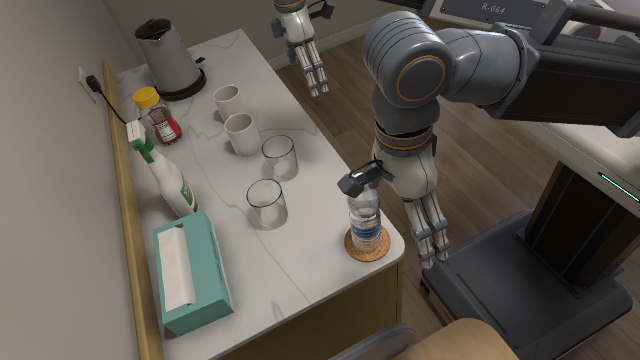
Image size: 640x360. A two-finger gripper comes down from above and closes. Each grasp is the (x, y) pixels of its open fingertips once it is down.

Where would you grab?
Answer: [[251, 217], [289, 203]]

